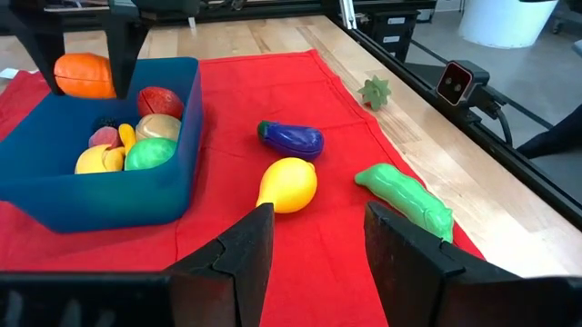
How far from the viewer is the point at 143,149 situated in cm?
23.4

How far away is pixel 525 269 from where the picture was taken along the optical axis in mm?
206

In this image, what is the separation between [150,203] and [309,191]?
0.119 meters

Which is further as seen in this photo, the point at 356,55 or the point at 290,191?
the point at 356,55

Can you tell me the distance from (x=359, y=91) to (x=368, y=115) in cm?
3.9

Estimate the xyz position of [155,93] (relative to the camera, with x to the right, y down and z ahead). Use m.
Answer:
(-0.149, -0.080, 0.315)

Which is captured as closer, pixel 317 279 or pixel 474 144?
pixel 317 279

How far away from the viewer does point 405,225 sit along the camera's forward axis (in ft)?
0.278

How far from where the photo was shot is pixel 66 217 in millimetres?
215

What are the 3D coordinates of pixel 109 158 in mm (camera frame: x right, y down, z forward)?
(-161, -7, 256)

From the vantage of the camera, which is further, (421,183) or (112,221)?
(421,183)

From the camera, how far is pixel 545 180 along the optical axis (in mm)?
270

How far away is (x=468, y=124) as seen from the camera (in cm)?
34.6

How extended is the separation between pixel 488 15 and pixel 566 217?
11.208 feet

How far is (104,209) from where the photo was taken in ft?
0.699

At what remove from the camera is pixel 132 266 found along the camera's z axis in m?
0.207

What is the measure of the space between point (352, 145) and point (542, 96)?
2.597 m

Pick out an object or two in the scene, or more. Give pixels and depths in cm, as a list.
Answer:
- tupperware (136,196): 20.9 cm
- lemon (288,184): 22.5 cm
- orange fruit (84,74): 24.9 cm
